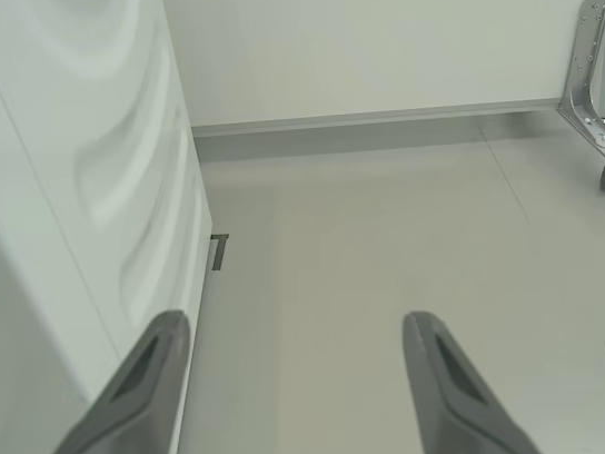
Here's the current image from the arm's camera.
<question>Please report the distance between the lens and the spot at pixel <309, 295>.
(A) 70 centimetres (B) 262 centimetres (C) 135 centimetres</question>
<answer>A</answer>
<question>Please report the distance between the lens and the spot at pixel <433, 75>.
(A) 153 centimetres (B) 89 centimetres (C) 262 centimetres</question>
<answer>B</answer>
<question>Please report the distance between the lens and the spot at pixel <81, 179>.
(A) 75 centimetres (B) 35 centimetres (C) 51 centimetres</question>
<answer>B</answer>
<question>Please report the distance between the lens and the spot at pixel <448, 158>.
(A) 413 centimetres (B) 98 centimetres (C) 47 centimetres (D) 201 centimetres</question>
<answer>B</answer>
